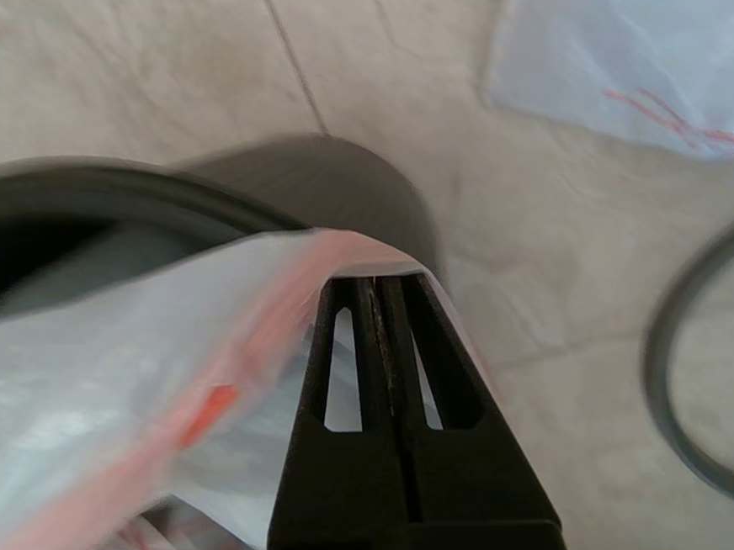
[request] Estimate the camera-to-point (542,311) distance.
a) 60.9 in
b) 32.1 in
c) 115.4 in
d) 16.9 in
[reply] d)
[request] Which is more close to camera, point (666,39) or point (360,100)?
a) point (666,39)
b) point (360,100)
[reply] a)
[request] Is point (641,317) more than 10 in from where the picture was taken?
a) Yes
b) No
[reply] a)
